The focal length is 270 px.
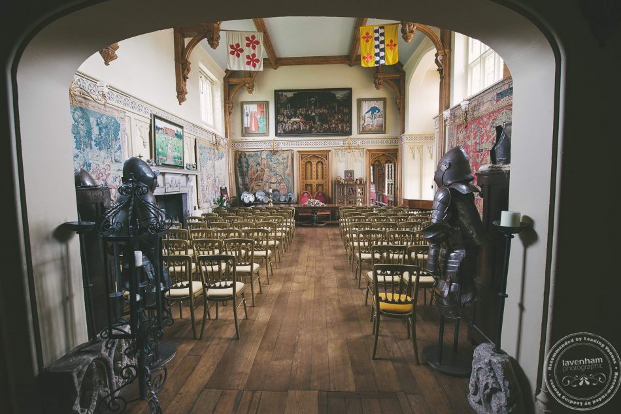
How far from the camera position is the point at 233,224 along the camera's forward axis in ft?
20.0

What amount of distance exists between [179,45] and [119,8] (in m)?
7.28

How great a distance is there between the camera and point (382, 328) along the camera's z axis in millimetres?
3277

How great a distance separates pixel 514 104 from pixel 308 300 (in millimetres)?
3260

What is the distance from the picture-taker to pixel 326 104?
42.6 feet

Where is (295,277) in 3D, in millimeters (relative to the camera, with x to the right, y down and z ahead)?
(-271, 1285, 4998)

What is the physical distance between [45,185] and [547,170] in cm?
331

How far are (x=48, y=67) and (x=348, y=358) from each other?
3375 mm

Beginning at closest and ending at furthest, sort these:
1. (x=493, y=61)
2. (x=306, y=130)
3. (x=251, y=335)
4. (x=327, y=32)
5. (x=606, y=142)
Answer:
1. (x=606, y=142)
2. (x=251, y=335)
3. (x=493, y=61)
4. (x=327, y=32)
5. (x=306, y=130)

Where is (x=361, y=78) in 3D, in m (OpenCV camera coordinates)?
(2.36, -6.04, 12.82)

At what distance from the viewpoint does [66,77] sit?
80.1 inches

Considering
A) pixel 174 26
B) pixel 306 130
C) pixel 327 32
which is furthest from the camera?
pixel 306 130

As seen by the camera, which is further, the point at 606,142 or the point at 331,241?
the point at 331,241

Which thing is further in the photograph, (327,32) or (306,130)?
(306,130)

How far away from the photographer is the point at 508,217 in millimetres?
1828

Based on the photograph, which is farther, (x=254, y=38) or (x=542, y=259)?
(x=254, y=38)

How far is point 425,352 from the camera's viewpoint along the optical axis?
2.69 meters

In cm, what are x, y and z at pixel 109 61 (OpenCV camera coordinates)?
(-380, -275, 509)

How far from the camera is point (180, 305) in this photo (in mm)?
3352

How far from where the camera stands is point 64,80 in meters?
2.03

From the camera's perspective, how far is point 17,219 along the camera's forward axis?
5.59ft

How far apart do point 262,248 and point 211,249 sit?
1.03 metres

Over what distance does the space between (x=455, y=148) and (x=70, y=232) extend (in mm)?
3201
